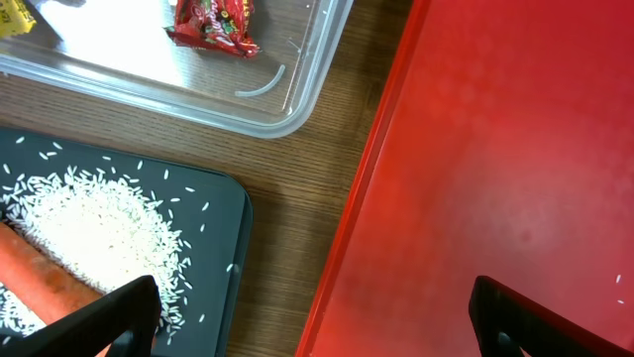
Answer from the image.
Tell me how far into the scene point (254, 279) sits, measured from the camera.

Point (254, 279) sits about 24.4 cm away.

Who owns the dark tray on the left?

The photo can't tell us that.

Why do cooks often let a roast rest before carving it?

Resting lets the juices settle back into the meat, so less runs out when it is cut.

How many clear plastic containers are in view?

Just one.

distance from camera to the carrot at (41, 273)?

I'd say 20.9 cm.

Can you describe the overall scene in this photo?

A wooden surface holds a see-through container with small wrapped items in it, a dark tray with scattered white grains and an orange object, and a big glossy red surface on the right. Two dark gripper fingers reach in from the bottom edge.

